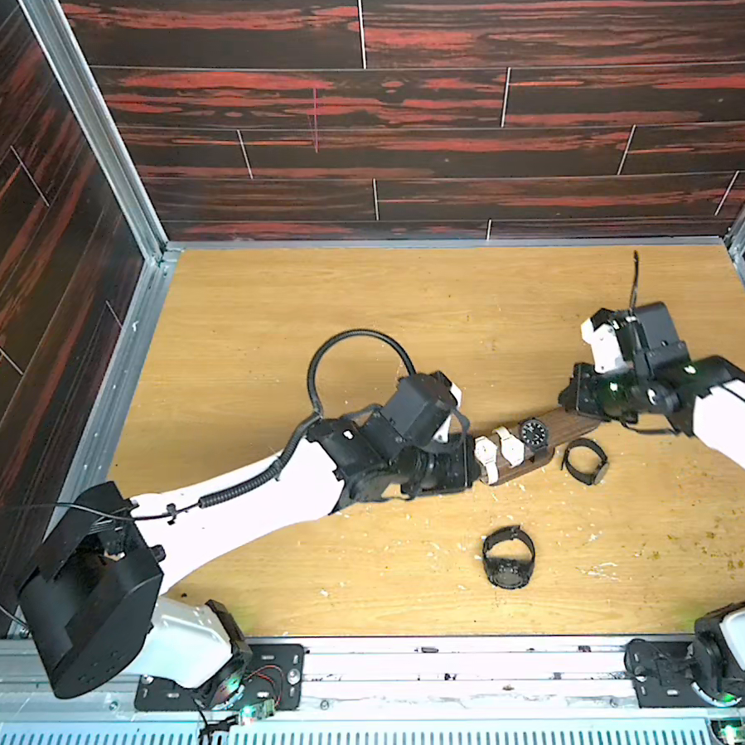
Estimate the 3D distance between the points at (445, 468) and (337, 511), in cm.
16.7
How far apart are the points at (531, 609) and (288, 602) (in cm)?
32.5
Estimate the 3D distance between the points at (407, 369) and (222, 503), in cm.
33.6
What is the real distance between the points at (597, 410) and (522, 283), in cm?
43.7
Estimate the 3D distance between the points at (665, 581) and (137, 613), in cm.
69.2
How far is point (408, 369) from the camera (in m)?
0.778
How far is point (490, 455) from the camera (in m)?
0.847
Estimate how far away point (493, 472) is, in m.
0.846
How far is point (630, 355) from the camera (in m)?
0.696
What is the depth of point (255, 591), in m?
0.822
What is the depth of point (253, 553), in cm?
85.5
